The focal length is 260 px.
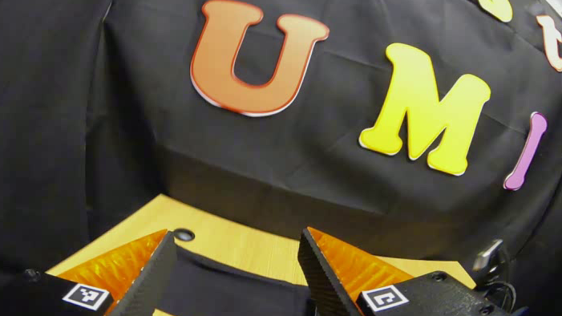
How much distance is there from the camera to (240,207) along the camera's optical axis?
643mm

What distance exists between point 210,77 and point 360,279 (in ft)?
1.808

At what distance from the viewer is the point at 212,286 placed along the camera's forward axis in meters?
0.402

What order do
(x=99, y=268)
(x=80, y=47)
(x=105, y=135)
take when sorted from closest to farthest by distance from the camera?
(x=99, y=268) → (x=80, y=47) → (x=105, y=135)

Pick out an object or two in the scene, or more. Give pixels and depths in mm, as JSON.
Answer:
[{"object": "jeans", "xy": [239, 298], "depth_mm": 393}]

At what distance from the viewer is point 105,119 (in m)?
0.556

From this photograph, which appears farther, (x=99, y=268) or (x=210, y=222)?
(x=210, y=222)

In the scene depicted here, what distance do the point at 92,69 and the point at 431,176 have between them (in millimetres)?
928

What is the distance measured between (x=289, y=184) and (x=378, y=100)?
297 mm

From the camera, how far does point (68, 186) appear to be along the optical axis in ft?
1.763

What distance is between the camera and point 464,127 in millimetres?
541

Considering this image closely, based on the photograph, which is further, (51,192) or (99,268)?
(51,192)

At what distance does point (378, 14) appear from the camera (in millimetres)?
480

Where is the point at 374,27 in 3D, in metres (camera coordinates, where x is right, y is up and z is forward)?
(0.229, 0.327, 0.490)

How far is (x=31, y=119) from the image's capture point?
38.4cm

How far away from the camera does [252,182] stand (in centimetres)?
59.9

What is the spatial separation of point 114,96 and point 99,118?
8.3 cm

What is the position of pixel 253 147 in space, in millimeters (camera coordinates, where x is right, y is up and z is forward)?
(-61, 27, 576)
